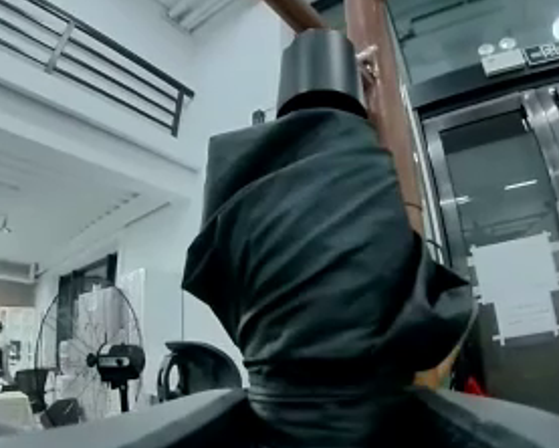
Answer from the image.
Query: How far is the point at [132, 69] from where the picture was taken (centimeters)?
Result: 266.6
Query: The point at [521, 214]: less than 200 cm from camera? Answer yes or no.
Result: Yes.
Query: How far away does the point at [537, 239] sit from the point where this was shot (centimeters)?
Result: 128.5
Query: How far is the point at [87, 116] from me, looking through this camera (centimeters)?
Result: 203.4
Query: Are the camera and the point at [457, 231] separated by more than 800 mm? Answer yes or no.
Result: Yes.
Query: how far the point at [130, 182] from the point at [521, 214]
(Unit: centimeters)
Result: 276.1
